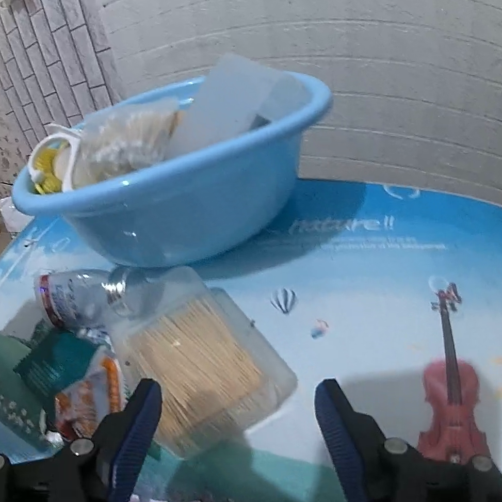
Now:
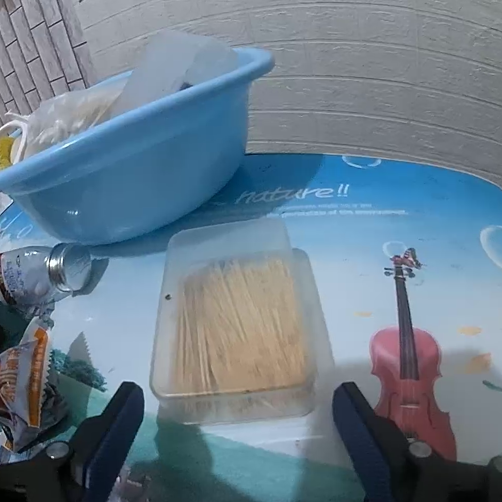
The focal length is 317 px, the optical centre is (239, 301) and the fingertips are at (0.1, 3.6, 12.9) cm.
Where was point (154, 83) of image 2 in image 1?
[222, 112]
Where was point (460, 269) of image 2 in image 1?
[493, 303]
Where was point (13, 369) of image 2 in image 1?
[89, 404]
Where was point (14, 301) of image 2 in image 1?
[63, 324]
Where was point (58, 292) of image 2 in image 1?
[113, 315]
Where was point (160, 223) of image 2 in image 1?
[218, 250]
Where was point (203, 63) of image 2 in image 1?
[277, 98]
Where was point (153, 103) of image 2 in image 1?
[229, 142]
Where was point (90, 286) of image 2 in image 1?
[148, 310]
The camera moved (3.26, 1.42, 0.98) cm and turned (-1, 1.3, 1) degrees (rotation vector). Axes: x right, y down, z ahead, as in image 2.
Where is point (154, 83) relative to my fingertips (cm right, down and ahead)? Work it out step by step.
Match in image 1: (222, 112)
Lens distortion: too large to triangulate
Estimated depth ~ 14.0 cm
Right of the camera ~ -4.7 cm
Down from the camera ~ -12.0 cm
From the fingertips = (right, down, depth) - fingertips = (-4.7, -12.0, 14.0) - (0.1, 3.6, 12.9) = (-4.8, -15.6, 1.1) cm
Between the fingers? no
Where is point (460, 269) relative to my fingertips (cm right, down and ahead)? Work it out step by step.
Match in image 1: (493, 303)
Lens distortion: too large to triangulate
Estimated depth ~ 15.0 cm
Right of the camera ~ 12.8 cm
Down from the camera ~ -1.8 cm
From the fingertips = (right, down, depth) - fingertips = (12.8, -1.8, 15.0) - (0.1, 3.6, 12.9) = (12.7, -5.4, 2.1) cm
Between the fingers? no
